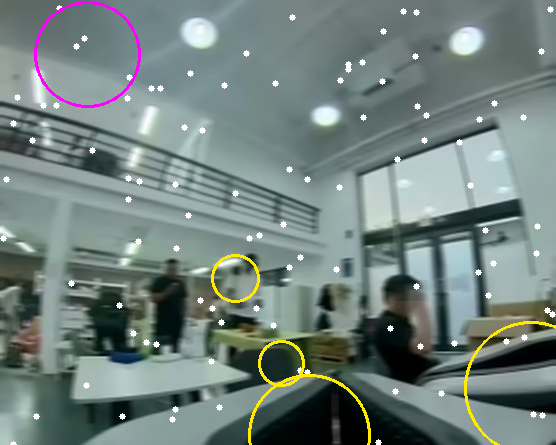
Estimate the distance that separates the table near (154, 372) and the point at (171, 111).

19.6 ft

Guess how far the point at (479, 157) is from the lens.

12.4 ft

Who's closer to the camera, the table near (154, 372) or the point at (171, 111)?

the table near (154, 372)

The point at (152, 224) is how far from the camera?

13.9 ft

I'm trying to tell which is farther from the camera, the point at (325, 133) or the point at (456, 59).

the point at (325, 133)

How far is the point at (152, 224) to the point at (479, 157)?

21.0 ft

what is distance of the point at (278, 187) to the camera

19.6 ft

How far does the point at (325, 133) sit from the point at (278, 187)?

6.1 ft

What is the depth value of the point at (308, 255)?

20.2 ft

